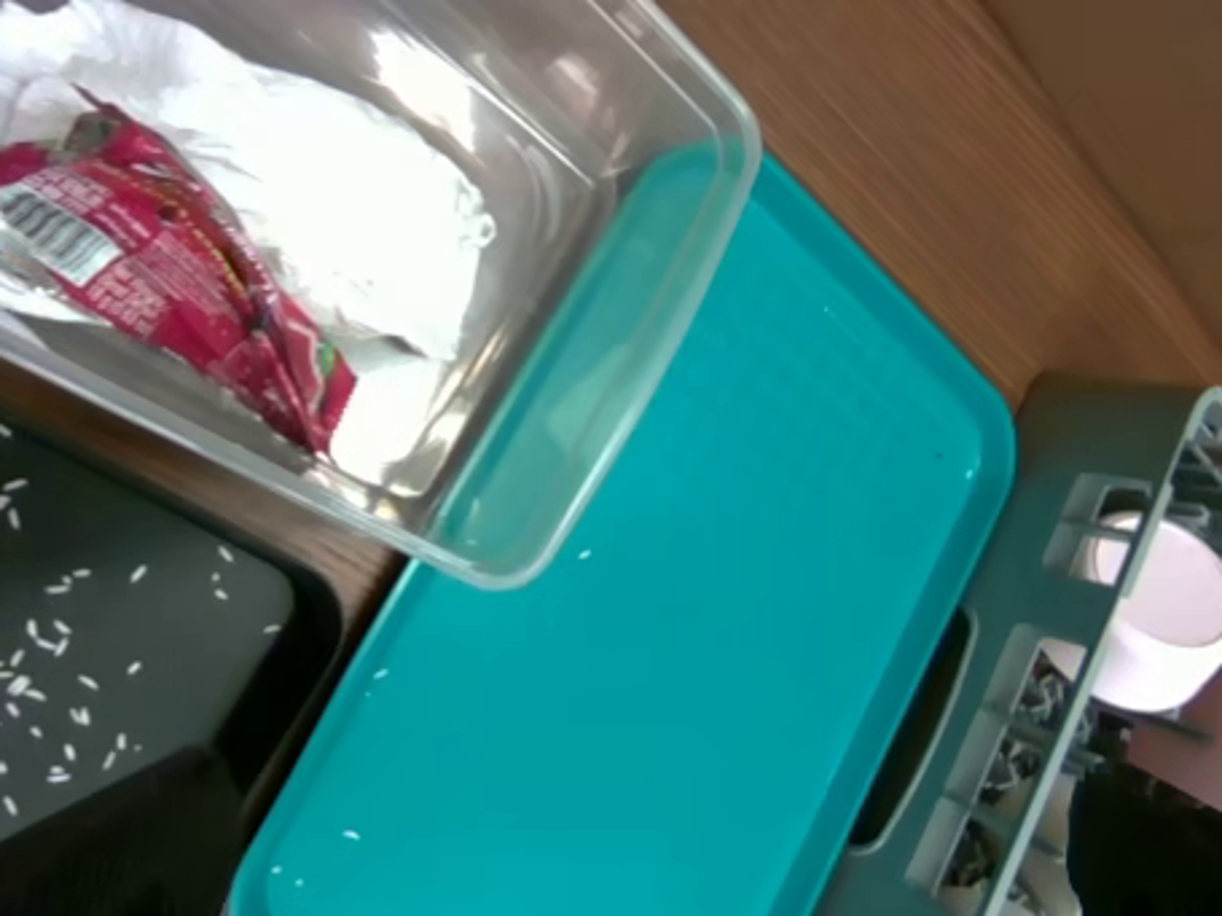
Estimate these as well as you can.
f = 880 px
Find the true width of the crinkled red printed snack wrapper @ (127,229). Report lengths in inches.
I'd put it at 1.9 inches.
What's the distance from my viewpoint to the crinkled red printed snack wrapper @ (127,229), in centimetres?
Looks like 24.8 centimetres.
